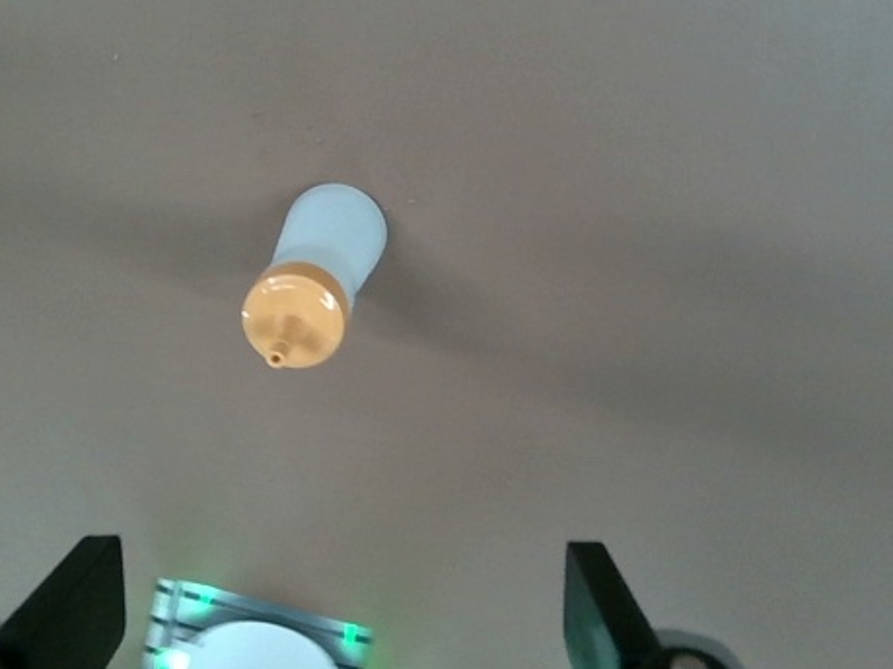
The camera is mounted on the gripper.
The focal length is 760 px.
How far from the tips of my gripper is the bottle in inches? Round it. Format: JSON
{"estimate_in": 11}

